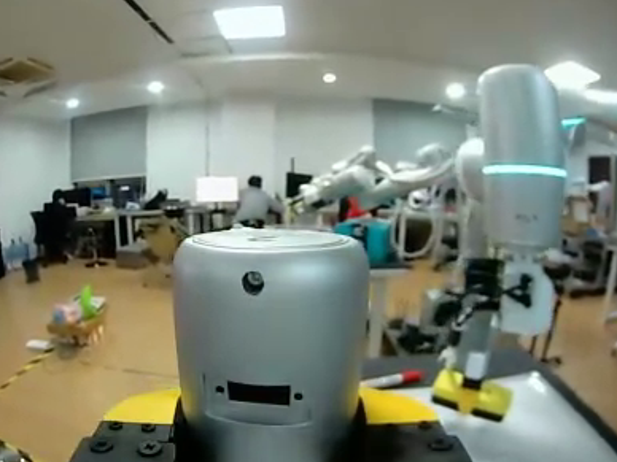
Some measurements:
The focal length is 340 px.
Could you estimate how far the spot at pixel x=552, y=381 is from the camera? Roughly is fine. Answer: 455 millimeters
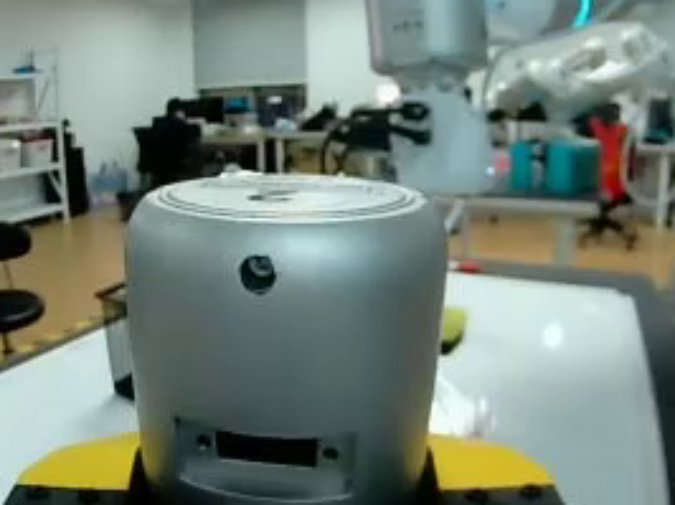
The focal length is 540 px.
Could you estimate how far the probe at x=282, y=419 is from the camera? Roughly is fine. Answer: 70 millimeters
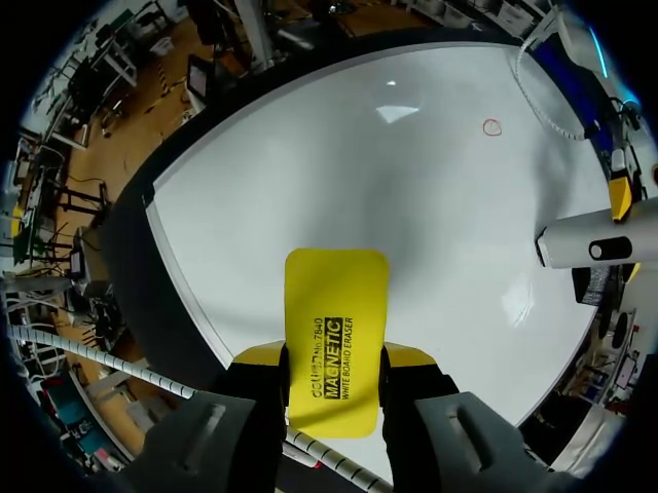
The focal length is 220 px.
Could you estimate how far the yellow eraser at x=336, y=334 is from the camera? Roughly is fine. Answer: 95 millimeters
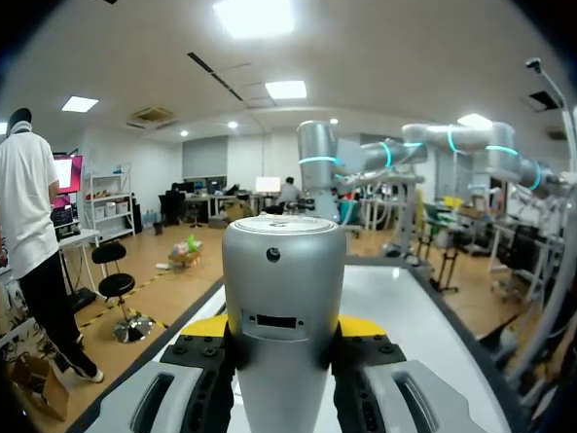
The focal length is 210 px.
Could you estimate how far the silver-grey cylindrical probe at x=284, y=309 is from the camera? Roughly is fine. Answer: 66 millimeters
